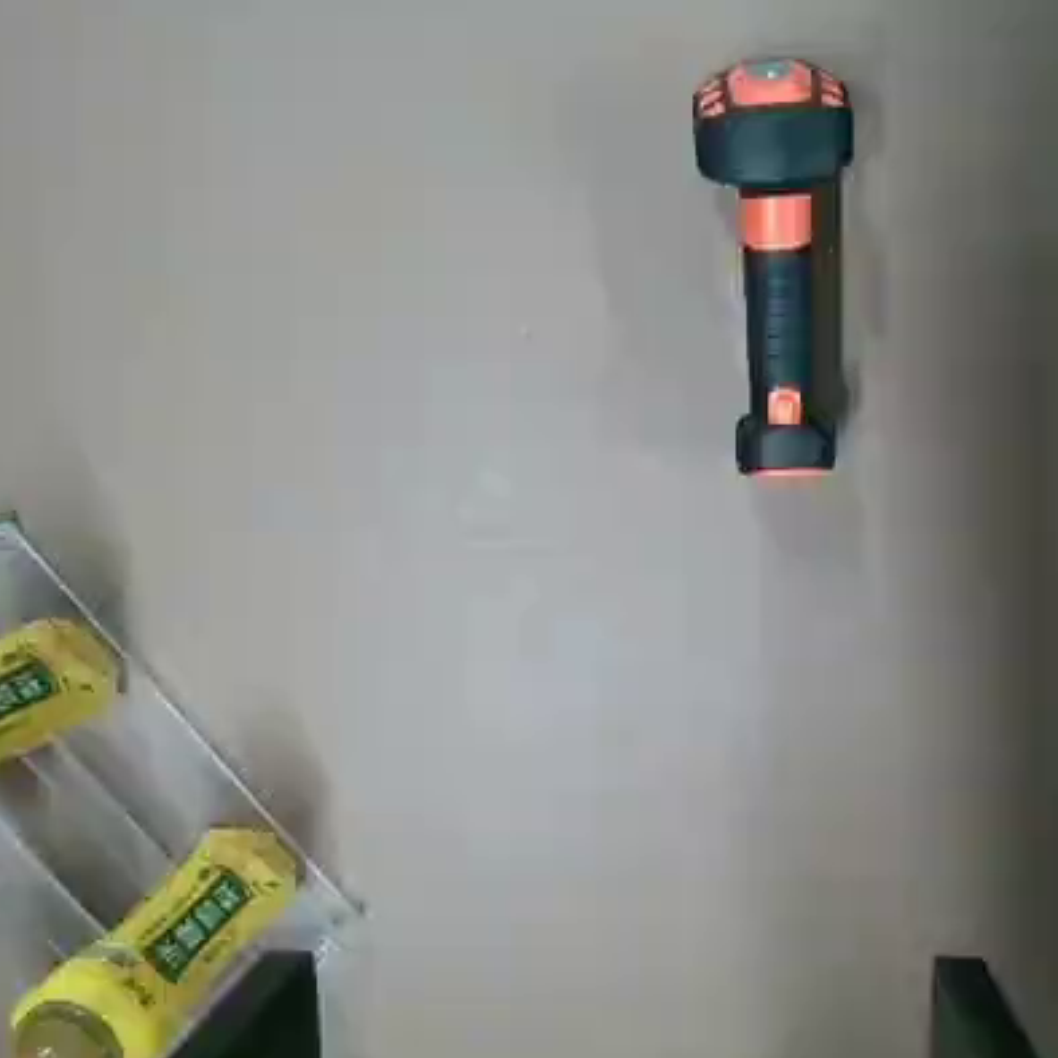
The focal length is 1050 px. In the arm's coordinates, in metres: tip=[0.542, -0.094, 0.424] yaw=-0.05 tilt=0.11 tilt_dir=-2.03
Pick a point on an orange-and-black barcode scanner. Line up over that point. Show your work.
Orange-and-black barcode scanner: at (774, 127)
Going straight down, the gripper lands at: (718, 548)
Offset right in the picture: about 0.026 m
Offset up in the picture: about 0.194 m
Picture right, in the arm's axes = (cos(yaw), sin(yaw)) = (cos(-0.05), sin(-0.05)) = (0.999, -0.050)
Picture up, in the arm's axes = (-sin(yaw), cos(yaw)) = (0.050, 0.999)
Move = offset right * picture right + offset up * picture up = 0.026 * (0.999, -0.050) + 0.194 * (0.050, 0.999) = (0.036, 0.193) m
Target = tip + move = (0.542, -0.094) + (0.036, 0.193) = (0.578, 0.099) m
Length of the move = sqrt(0.036^2 + 0.193^2) = 0.196 m
Already lined up (within 0.02 m)? 0.196 >= 0.02, so no
